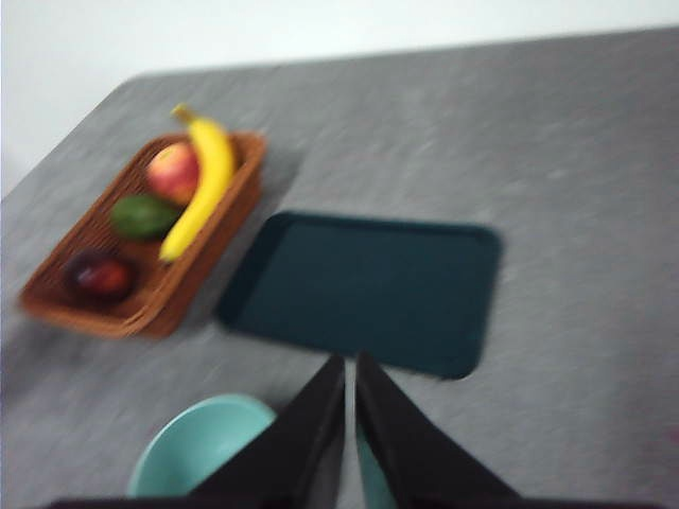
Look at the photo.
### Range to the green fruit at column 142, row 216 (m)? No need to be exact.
0.55 m.

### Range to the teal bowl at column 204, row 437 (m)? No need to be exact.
0.39 m.

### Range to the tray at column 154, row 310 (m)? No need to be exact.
0.44 m.

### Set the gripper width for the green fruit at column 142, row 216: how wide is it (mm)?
52 mm.

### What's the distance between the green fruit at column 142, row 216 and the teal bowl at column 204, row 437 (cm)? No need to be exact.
27 cm.

